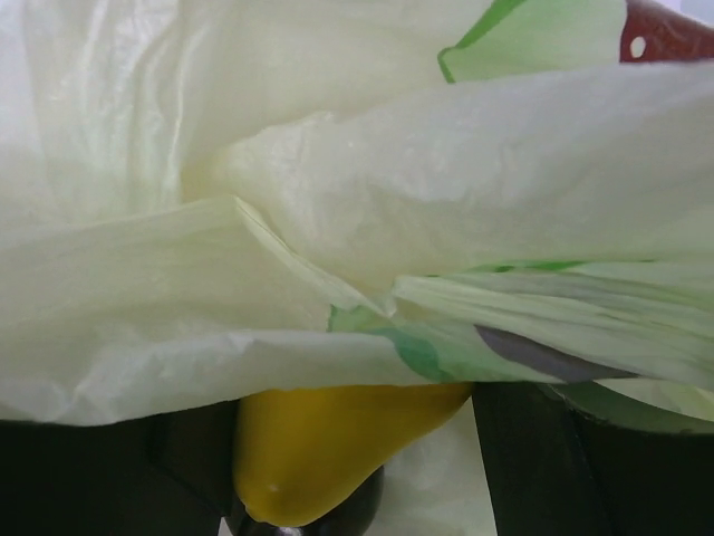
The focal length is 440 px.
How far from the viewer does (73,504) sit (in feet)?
0.11

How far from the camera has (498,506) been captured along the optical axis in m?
0.07

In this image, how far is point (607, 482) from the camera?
0.04 m

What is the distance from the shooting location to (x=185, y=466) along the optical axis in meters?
0.05

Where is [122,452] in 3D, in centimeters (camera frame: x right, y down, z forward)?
(-2.3, 1.7, 4.1)

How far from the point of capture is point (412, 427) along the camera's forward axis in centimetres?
9.5

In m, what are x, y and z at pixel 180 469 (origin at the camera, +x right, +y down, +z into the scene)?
(-0.022, 0.023, 0.052)

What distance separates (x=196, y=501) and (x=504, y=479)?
0.133 ft

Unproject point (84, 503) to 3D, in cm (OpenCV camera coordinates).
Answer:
(-2.3, 1.9, 3.6)

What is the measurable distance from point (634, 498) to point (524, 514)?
0.97 inches

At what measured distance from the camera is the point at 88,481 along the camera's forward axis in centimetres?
3.6

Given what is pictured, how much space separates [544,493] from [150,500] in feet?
0.14

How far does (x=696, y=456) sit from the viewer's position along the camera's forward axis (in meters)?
0.03

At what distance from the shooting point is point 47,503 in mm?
32

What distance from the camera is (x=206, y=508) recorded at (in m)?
0.06
